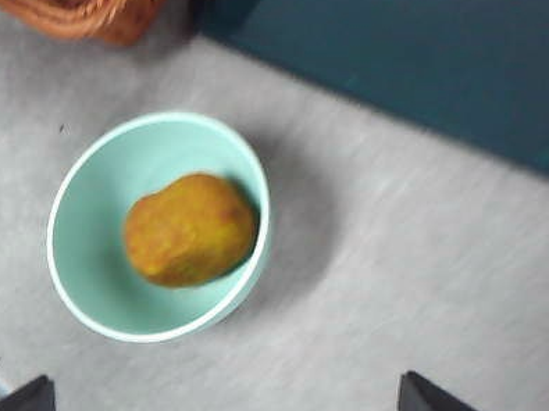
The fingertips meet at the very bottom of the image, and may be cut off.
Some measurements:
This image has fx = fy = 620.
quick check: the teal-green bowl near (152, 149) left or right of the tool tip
Left

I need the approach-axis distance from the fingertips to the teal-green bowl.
About 0.232 m

